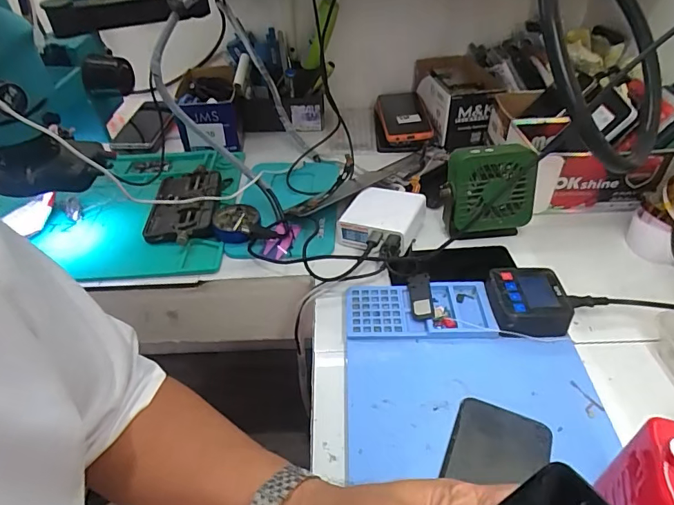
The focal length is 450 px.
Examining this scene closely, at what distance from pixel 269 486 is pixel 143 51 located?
0.611m

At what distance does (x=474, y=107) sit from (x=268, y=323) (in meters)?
0.448

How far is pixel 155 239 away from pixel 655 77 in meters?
0.604

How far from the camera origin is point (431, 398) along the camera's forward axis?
38.9 centimetres

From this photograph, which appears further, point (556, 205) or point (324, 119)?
point (324, 119)

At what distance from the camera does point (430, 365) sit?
0.413m

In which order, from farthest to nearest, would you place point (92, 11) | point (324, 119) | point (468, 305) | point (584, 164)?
point (324, 119) → point (92, 11) → point (584, 164) → point (468, 305)

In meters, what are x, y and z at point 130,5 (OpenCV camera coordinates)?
(-0.284, -0.341, 0.618)

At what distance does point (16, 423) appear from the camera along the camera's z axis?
225mm

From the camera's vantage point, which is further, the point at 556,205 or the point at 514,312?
the point at 556,205

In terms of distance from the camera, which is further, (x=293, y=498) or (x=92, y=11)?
(x=92, y=11)

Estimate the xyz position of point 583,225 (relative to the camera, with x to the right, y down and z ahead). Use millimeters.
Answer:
(322, -35, 585)

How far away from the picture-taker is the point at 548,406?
0.386 meters

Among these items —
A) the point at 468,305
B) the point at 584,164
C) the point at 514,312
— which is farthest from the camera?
the point at 584,164

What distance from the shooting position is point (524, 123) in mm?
616

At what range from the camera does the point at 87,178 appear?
0.499 meters

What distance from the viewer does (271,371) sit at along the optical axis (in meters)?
1.344

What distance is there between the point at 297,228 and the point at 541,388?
32.7cm

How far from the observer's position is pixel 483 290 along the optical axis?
1.557 feet

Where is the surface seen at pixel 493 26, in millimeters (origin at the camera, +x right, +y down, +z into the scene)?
(288, -416, 825)

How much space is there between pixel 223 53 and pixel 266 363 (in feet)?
2.898

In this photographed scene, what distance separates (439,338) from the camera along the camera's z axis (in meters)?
0.434

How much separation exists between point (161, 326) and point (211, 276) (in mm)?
115
